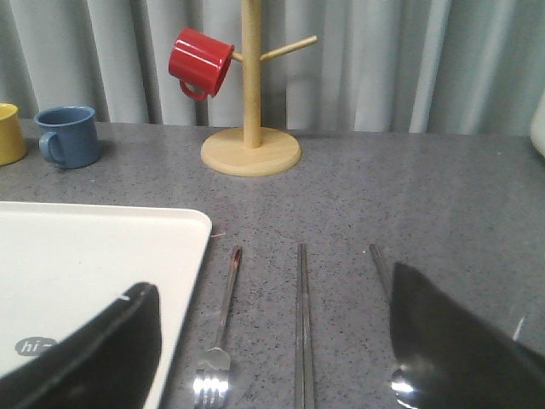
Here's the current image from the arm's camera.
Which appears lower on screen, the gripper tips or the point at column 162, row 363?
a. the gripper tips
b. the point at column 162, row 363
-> b
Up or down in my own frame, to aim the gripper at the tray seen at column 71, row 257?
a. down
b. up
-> a
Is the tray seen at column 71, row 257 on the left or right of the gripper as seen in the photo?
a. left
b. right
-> a
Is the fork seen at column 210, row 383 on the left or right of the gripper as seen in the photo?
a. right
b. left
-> b
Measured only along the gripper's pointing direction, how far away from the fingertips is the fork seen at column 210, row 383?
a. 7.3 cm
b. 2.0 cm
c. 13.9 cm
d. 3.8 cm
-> c
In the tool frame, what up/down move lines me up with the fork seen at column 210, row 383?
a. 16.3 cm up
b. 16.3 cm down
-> b
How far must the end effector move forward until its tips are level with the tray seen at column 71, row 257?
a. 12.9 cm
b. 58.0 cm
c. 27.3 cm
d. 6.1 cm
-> c
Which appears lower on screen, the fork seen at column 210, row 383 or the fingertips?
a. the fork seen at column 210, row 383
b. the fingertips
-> a
